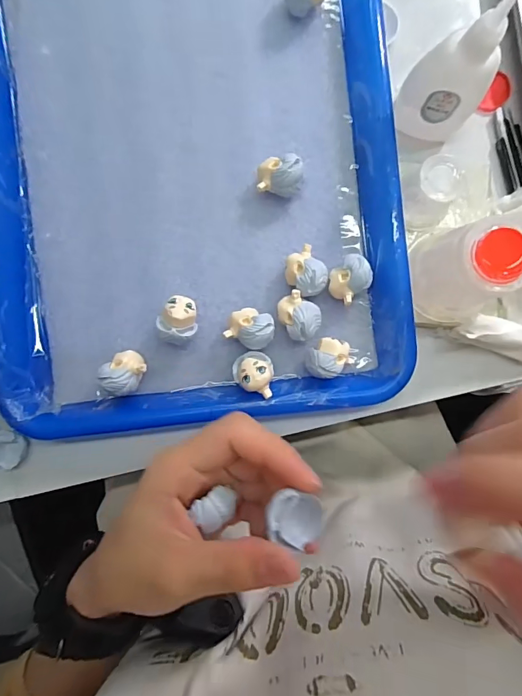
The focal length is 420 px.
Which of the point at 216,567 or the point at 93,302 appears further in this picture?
the point at 93,302

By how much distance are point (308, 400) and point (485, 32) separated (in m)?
0.20

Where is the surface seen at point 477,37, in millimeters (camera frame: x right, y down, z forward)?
(104, -149, 203)

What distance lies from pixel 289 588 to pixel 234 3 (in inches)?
13.83

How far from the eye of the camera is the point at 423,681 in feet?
0.56

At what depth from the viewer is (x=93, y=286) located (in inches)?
10.42

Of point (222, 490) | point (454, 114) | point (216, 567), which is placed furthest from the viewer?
point (454, 114)

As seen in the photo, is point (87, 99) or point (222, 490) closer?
point (222, 490)

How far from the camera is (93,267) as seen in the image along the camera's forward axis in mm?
265

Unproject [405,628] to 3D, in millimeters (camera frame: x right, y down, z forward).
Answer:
(66, 128, 193)

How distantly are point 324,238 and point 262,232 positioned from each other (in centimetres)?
4.0

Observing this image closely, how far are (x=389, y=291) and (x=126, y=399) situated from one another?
0.17 metres

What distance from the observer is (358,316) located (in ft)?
0.89

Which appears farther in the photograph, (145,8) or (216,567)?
(145,8)

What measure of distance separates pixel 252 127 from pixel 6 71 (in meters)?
0.16

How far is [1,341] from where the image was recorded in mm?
247

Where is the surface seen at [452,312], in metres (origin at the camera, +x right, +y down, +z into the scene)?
(0.117, -0.022, 0.259)

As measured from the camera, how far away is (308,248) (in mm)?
254

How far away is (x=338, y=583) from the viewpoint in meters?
0.23

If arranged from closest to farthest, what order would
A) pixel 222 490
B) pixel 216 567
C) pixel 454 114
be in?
pixel 216 567, pixel 222 490, pixel 454 114

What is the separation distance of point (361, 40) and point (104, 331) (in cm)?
23.8

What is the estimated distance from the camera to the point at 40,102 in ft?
0.86

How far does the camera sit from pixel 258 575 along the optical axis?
0.16m
